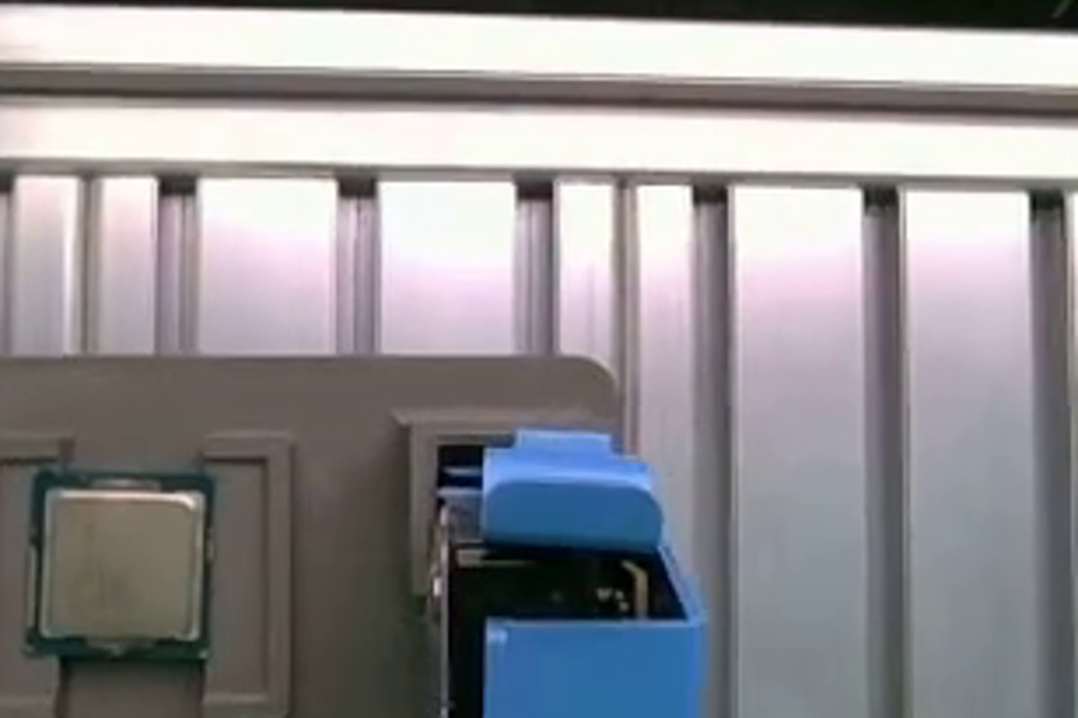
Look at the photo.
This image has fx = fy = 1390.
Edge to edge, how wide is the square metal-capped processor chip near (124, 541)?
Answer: 3.5 centimeters
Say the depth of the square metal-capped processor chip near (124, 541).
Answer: 27.7 centimeters
